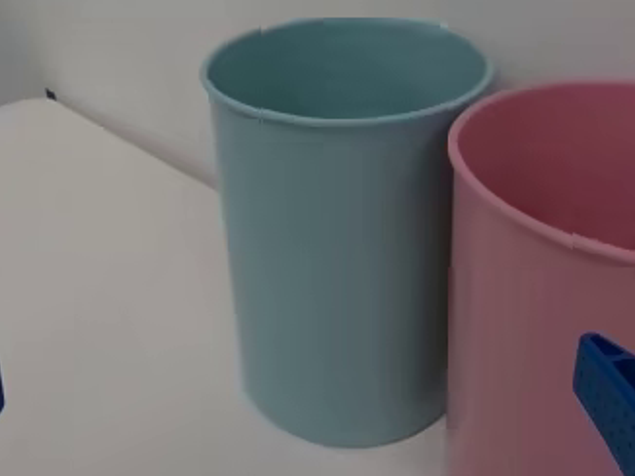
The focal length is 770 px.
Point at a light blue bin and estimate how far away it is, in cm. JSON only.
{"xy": [336, 178], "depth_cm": 37.4}
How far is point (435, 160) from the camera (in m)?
0.375
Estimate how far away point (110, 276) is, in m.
0.629
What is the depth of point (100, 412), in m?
0.497
